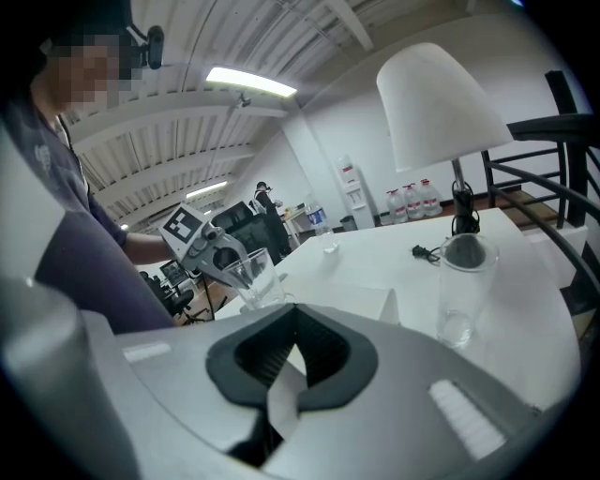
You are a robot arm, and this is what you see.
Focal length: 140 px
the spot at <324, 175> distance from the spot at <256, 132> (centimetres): 204
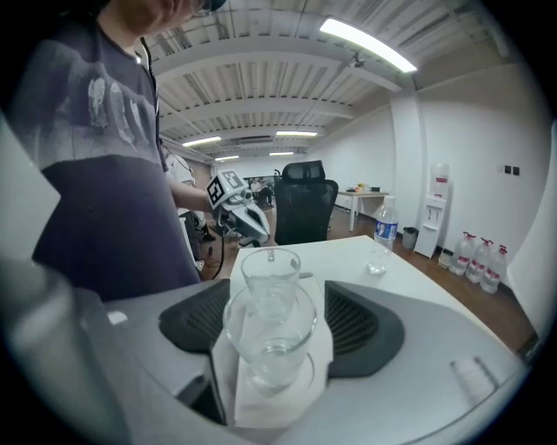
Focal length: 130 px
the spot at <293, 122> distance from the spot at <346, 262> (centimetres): 435
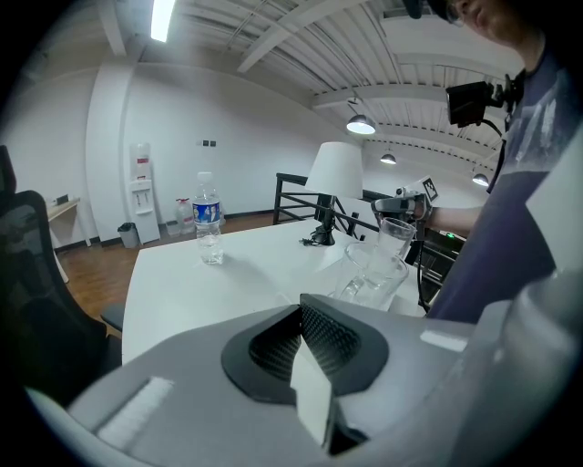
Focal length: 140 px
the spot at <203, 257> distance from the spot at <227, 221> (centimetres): 225
